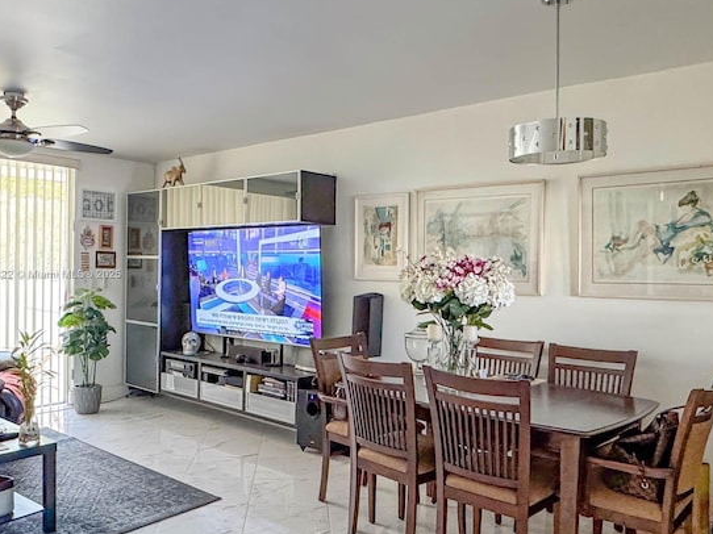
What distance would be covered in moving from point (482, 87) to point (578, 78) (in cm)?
54

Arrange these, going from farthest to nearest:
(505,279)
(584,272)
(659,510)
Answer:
(584,272) → (505,279) → (659,510)

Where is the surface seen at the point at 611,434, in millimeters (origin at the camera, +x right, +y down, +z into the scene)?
(1060, 698, 2499)

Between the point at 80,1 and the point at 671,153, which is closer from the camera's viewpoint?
the point at 80,1

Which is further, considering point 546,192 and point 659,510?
point 546,192

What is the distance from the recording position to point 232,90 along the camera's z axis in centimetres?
374

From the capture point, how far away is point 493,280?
283 centimetres

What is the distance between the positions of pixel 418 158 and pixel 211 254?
2.27 m

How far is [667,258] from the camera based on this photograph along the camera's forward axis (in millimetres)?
3213

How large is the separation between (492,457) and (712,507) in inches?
60.5

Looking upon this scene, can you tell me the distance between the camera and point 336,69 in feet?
10.9

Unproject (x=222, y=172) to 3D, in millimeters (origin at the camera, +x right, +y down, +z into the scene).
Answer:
(-1267, -893, 5843)

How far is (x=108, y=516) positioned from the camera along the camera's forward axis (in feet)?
10.7

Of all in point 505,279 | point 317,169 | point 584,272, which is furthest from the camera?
point 317,169

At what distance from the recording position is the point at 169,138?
5.27 m

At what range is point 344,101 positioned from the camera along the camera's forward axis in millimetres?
3989

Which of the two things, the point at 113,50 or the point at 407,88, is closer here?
the point at 113,50

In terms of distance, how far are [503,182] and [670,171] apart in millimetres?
980

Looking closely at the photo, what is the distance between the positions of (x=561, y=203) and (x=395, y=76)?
1235 mm

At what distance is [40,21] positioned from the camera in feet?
8.84

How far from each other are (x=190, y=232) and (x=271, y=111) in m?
2.03

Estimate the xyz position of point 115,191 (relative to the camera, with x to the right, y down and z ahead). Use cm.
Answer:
(-244, -76, 624)

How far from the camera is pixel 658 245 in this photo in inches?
128
